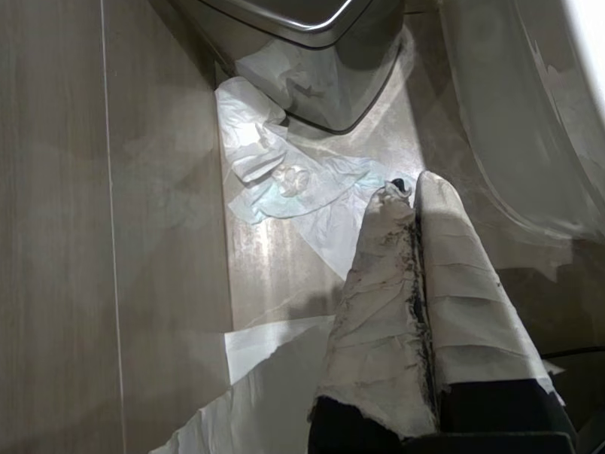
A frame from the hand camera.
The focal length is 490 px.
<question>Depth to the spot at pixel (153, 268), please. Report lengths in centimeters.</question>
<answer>51.0</answer>
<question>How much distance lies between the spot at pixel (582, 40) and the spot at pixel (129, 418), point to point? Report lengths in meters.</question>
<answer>0.442</answer>
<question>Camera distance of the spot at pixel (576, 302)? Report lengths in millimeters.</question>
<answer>663</answer>
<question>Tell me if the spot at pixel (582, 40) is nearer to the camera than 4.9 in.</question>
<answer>No</answer>
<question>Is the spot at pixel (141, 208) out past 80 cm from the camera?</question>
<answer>No</answer>
